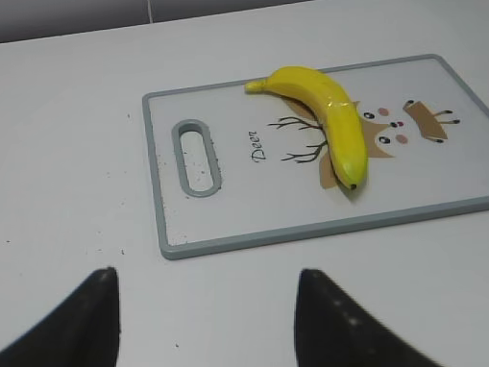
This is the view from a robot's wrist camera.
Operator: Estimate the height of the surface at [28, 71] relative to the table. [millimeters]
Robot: Its height is 0 millimetres.
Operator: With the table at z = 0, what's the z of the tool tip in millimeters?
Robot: The tips are 246 millimetres up.
